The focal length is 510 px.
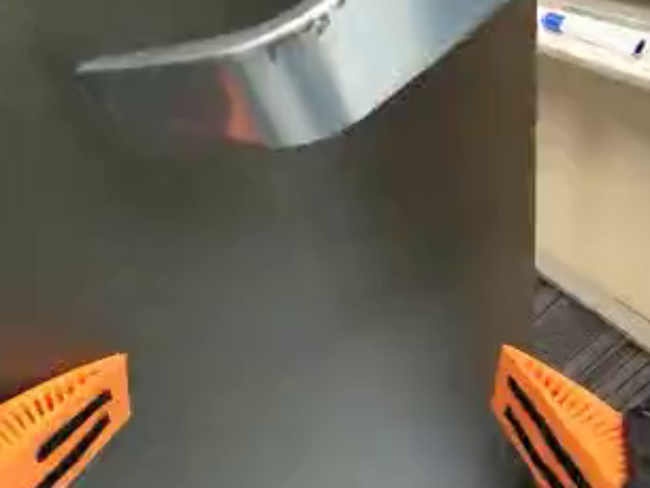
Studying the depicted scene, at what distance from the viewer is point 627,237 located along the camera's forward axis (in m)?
0.885

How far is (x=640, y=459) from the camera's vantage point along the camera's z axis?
129 millimetres

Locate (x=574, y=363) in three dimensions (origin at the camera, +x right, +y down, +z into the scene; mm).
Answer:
(477, 231, 1012)

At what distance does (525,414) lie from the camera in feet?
0.545

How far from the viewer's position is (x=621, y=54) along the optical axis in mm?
545

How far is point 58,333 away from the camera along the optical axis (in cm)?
14.2

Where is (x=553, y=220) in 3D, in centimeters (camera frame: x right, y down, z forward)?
(44.2, -4.5, 102.5)

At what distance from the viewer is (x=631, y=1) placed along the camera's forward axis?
0.549 metres

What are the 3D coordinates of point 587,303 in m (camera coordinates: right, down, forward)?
(0.506, 0.117, 1.022)

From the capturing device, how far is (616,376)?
3.156ft

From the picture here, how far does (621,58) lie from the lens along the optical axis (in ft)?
1.780

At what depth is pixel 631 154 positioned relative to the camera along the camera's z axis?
0.796 metres
